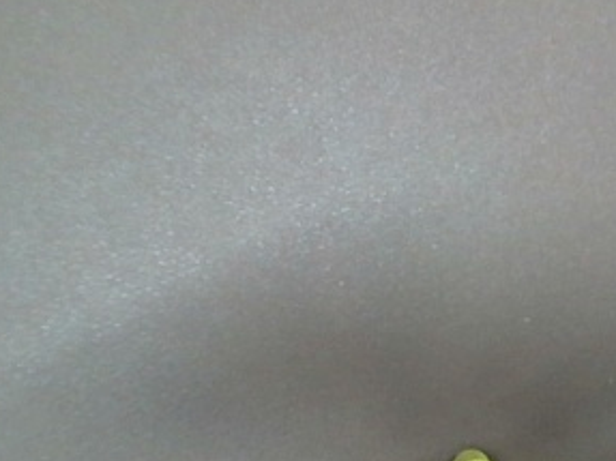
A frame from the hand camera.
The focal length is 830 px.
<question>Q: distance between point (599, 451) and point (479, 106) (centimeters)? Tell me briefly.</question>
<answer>As the crow flies, point (599, 451) to point (479, 106) is 7.5 centimeters.</answer>
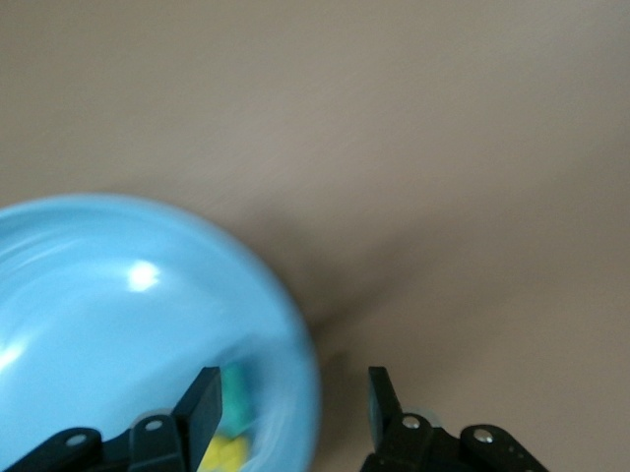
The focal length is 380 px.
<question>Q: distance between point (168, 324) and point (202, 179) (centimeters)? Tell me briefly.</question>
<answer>As the crow flies, point (168, 324) to point (202, 179) is 7.3 centimeters.</answer>
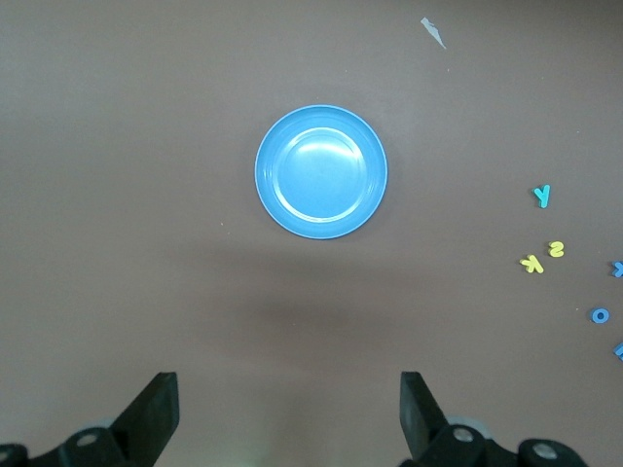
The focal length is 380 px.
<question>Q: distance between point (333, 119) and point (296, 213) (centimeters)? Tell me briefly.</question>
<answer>As the crow flies, point (333, 119) to point (296, 213) is 15.1 centimeters.</answer>
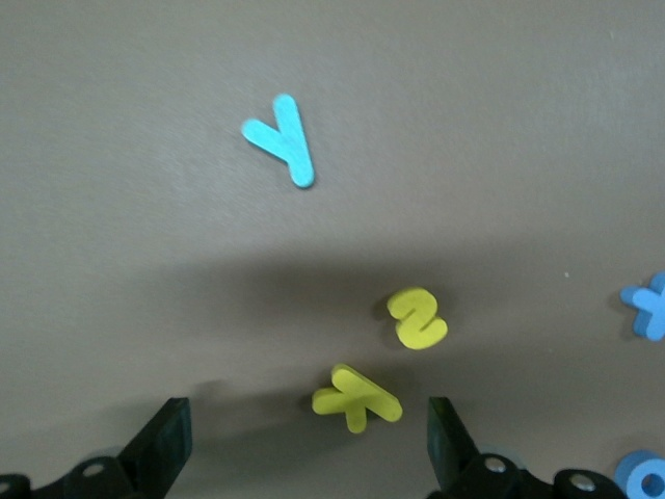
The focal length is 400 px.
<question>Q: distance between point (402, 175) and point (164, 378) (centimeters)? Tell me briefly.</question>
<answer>As the crow flies, point (402, 175) to point (164, 378) is 12.9 centimeters.</answer>
